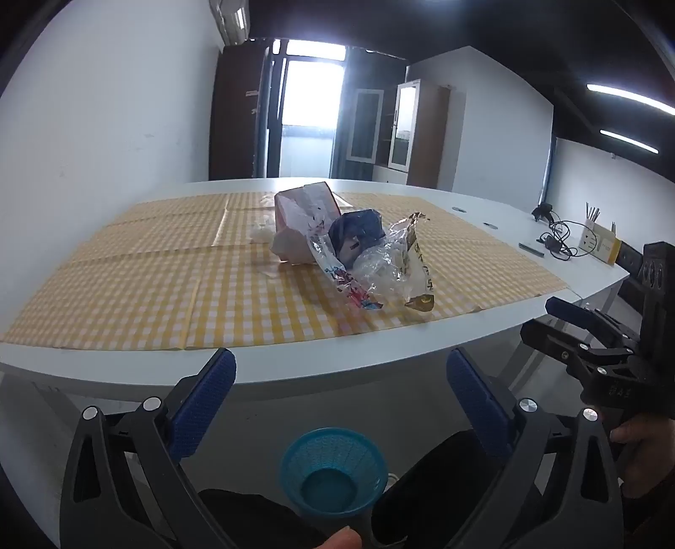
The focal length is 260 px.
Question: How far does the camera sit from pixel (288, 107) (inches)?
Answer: 119.4

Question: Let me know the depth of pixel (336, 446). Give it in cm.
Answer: 68.0

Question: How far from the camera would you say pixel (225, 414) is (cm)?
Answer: 85.9

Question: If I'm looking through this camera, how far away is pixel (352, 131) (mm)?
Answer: 3150

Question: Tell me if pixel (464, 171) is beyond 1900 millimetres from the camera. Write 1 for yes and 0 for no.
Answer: 1

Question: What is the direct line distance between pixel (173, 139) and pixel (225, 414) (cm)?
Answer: 146.8

